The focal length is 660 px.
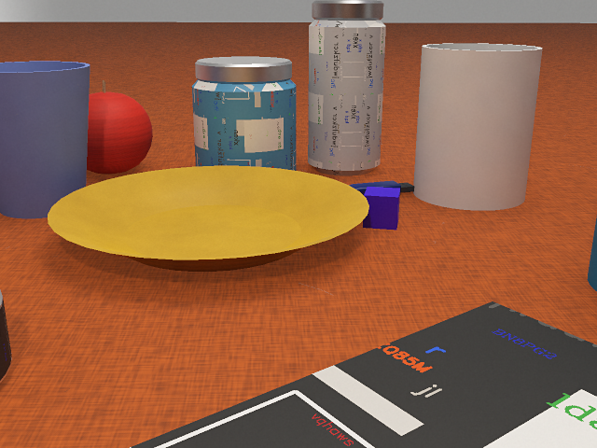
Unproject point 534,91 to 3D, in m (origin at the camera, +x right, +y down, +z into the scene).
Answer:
(0.166, -0.092, 0.465)

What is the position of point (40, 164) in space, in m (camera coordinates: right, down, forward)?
(-0.171, -0.039, 0.440)

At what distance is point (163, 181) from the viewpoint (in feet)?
1.58

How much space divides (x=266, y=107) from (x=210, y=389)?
295 mm

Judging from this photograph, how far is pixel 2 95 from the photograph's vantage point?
41.6 centimetres

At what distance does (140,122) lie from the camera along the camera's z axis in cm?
54.9

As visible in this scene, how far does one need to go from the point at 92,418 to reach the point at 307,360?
0.09 metres

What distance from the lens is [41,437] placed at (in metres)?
0.23

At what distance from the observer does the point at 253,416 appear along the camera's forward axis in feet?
0.72

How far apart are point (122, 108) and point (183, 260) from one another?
0.26 m

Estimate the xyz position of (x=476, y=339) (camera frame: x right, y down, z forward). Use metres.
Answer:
(0.072, 0.047, 0.271)

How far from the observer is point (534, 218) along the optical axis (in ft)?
1.50

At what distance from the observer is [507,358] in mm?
256

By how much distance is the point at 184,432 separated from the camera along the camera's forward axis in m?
0.21

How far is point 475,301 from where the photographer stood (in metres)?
0.33
